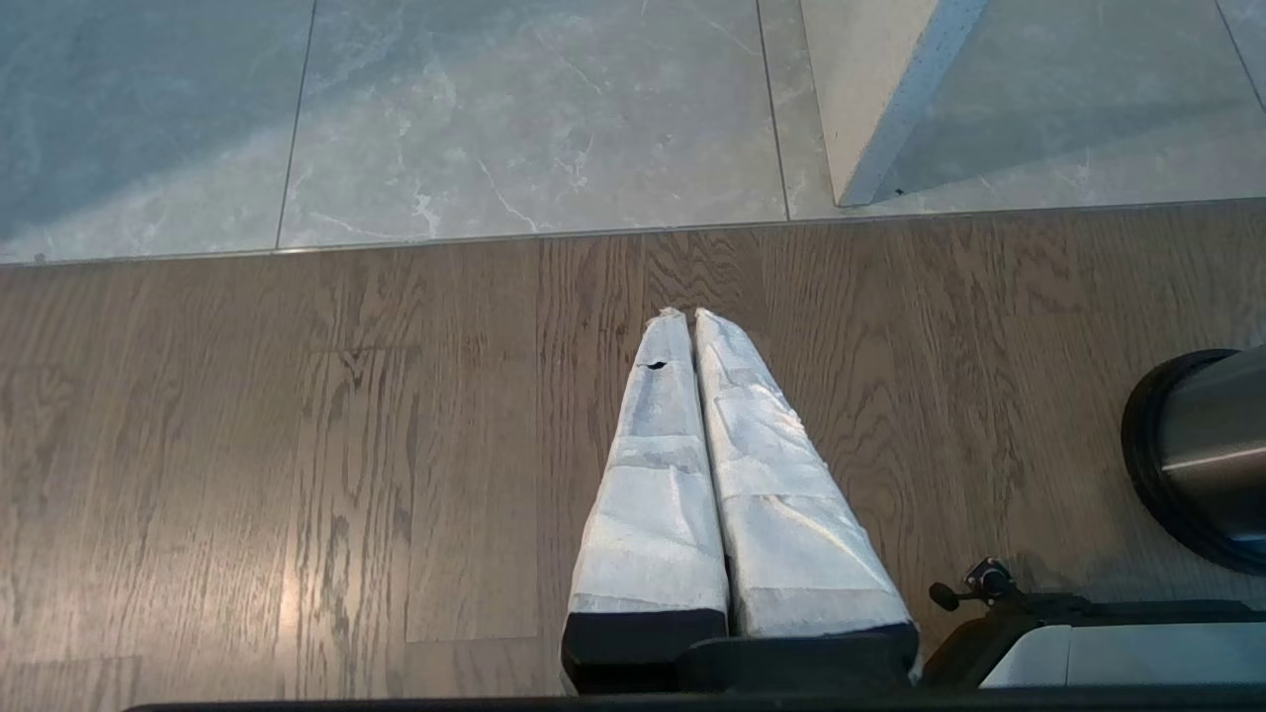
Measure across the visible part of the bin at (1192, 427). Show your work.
Real span ≈ 20.9 cm
Opposite edges: (1192, 352), (1192, 551)
Span in the image = 551 - 352 = 199 px
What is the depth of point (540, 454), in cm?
68.5
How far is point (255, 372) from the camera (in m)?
0.719
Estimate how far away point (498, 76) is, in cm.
84.7
